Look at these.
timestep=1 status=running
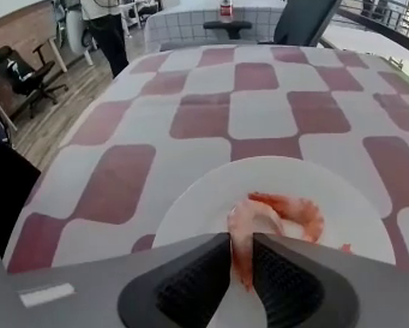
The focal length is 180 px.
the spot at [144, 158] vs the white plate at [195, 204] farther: the spot at [144, 158]
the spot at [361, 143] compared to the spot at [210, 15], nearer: the spot at [361, 143]
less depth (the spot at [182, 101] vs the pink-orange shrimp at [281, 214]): the pink-orange shrimp at [281, 214]
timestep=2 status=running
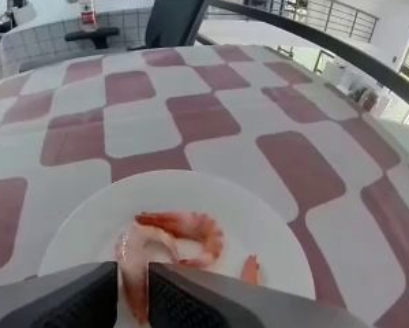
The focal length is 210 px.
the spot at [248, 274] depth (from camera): 11.7 centimetres
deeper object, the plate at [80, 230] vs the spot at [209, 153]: the spot at [209, 153]
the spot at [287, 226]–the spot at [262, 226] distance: 1.7 centimetres
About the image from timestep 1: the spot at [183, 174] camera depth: 15.7 centimetres
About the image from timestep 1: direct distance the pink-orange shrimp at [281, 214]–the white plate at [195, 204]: 5.9 centimetres
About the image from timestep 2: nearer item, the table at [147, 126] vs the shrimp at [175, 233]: the shrimp
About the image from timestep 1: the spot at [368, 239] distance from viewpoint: 8.7 centimetres
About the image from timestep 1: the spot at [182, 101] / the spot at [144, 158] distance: 9.2 centimetres
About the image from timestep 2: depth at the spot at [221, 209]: 14.0 centimetres
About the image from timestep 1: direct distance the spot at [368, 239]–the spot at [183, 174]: 14.8 centimetres
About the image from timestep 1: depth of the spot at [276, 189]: 12.5 centimetres
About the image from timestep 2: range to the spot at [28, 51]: 62.0 centimetres
